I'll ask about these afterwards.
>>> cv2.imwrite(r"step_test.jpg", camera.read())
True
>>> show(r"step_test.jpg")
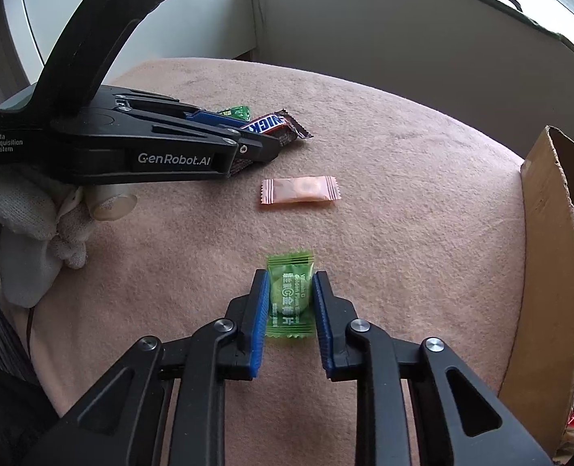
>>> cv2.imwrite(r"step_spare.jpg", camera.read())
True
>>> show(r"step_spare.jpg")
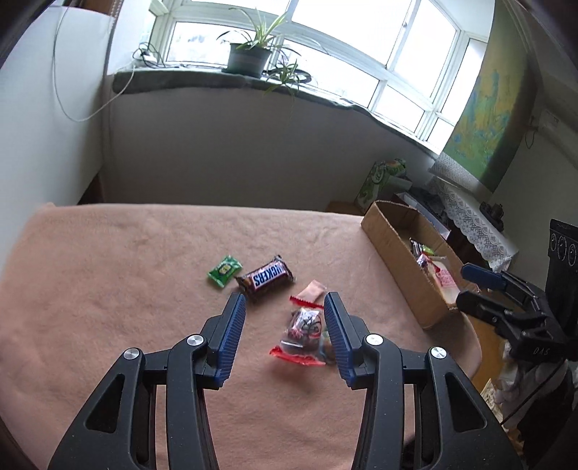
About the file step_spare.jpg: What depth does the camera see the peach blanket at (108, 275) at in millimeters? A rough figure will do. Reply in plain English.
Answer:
The z-distance from the camera to the peach blanket at (108, 275) is 203 mm.
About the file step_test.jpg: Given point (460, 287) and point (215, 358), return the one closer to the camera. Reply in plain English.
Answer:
From the camera's viewpoint, the closer of point (460, 287) and point (215, 358) is point (215, 358).
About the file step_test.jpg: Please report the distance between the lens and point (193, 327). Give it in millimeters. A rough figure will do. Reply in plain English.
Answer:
Point (193, 327) is at a depth of 116 mm.
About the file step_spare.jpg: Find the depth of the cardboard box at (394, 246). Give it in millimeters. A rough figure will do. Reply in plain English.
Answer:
The distance between the lens and the cardboard box at (394, 246) is 349 mm.
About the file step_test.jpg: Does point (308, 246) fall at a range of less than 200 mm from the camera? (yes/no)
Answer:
Yes.
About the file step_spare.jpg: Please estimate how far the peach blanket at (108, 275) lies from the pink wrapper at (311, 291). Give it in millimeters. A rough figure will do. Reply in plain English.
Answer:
A string stretched from the peach blanket at (108, 275) to the pink wrapper at (311, 291) would measure 259 mm.
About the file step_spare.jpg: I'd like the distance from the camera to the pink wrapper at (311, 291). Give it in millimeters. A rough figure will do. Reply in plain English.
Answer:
The pink wrapper at (311, 291) is at a depth of 282 mm.
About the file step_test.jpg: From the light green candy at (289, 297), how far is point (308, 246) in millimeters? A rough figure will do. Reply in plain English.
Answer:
Straight-line distance, the light green candy at (289, 297) to point (308, 246): 34 mm.
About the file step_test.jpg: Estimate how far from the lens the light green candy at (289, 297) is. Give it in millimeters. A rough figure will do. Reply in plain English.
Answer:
Looking through the camera, the light green candy at (289, 297) is about 118 mm away.
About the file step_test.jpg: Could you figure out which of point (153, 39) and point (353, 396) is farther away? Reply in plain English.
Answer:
Of point (153, 39) and point (353, 396), the one sitting further away is point (153, 39).
